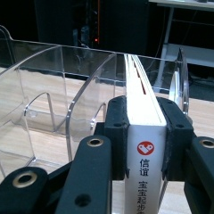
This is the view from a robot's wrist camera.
the white book at (x=142, y=134) distance from lens (millimetres) = 77
estimated depth of the surface at (x=196, y=52) (millimetres) = 1491
viewer distance to the surface at (x=166, y=200) (millimetres) = 212
